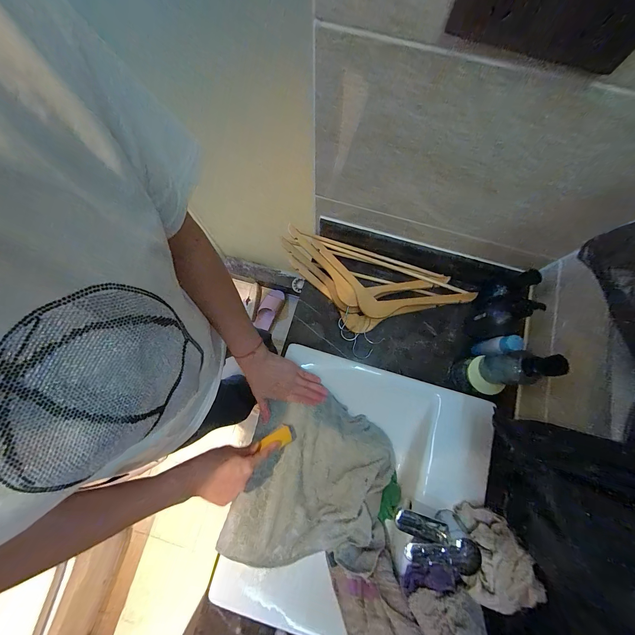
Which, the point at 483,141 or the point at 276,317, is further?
the point at 276,317

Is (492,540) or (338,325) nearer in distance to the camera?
(492,540)

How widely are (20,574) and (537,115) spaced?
730 millimetres

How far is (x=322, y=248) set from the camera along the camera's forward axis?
71.2cm

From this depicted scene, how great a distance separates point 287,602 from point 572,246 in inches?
30.36

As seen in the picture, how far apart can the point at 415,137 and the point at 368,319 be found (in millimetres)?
372

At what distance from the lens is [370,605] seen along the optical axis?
445mm

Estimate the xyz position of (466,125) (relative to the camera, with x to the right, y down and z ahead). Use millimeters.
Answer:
(186, -239, 346)

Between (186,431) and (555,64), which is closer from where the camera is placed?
(555,64)

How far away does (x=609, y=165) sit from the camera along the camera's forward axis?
1.125 feet

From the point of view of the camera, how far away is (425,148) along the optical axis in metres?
0.40

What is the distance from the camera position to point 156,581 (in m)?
1.08

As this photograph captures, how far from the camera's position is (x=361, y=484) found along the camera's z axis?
54.7 centimetres

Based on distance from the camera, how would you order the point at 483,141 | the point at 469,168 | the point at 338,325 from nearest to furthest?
the point at 483,141, the point at 469,168, the point at 338,325

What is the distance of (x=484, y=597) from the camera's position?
1.315 ft

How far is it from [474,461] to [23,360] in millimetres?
613

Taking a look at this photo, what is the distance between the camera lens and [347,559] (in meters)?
0.50

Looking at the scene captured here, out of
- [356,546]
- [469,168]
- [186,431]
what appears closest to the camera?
[469,168]

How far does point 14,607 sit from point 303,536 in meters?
1.13

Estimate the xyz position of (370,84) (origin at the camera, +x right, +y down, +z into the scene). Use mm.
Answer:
(64, -284, 338)

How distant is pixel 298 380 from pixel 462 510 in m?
0.35

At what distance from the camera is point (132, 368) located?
8.15 inches

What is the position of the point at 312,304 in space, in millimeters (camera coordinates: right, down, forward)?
(-12, -32, 695)
